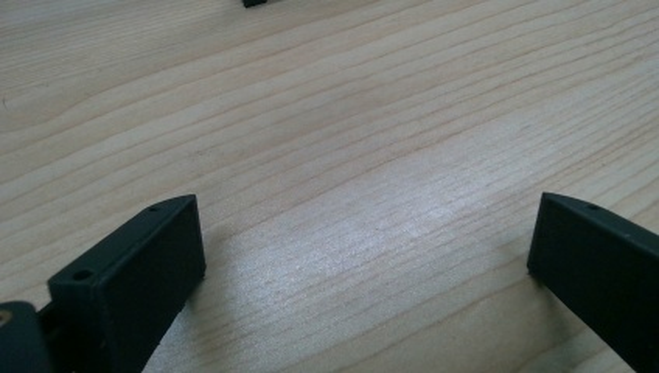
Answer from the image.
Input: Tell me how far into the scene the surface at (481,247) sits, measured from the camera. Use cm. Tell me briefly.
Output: 13.5 cm, roughly.
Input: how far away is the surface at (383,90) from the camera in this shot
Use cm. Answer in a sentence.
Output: Its depth is about 17.4 cm.
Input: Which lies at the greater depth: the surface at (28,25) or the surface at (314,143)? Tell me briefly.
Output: Farther: the surface at (28,25)
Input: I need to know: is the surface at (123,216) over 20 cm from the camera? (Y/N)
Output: N
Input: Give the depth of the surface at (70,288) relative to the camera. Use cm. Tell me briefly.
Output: 5.6 cm or so.
